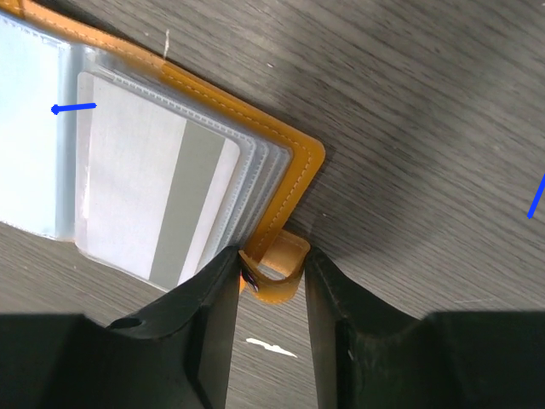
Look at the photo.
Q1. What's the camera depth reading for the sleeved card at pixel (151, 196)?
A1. 0.134 m.

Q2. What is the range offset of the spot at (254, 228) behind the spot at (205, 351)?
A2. 0.060 m.

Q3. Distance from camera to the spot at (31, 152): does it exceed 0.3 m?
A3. No.

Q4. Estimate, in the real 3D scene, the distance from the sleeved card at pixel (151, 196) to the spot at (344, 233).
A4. 0.072 m.

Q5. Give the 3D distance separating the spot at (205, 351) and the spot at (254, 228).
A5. 0.064 m.

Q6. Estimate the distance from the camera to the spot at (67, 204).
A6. 0.150 m.

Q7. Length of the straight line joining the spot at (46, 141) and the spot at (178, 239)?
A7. 0.058 m.

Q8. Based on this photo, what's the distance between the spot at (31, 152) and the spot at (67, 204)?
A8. 0.024 m.

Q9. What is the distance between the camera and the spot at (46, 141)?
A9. 0.132 m.

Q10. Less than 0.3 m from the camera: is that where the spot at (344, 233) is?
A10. Yes.

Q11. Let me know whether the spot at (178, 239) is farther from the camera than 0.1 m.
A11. Yes.

